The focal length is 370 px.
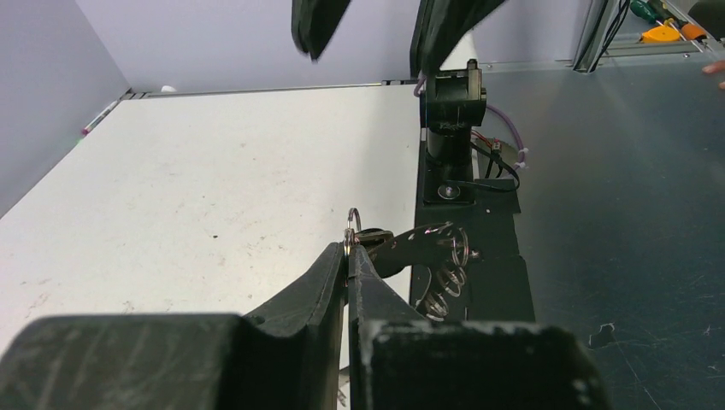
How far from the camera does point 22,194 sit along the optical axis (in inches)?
26.80

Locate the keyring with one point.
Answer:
(428, 244)

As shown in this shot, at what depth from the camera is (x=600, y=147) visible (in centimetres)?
54.7

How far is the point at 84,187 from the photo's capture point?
65.5 centimetres

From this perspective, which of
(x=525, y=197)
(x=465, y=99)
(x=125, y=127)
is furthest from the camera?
(x=125, y=127)

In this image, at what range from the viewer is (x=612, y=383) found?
13.26 inches

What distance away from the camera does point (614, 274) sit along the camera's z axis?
0.41m

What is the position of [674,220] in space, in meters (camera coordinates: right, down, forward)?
(0.383, 0.014, 0.445)

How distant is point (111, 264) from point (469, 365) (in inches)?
24.17

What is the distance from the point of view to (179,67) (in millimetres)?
869

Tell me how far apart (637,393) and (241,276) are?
1.433ft

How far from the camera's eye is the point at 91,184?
66.0 centimetres

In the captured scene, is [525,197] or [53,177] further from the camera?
[53,177]

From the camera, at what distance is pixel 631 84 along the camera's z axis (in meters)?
0.64

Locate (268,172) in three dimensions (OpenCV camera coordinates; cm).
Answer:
(-15.2, -6.0, 61.0)

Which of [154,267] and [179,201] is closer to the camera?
[154,267]

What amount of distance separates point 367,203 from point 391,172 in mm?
73

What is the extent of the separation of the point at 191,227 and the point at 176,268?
0.240 ft
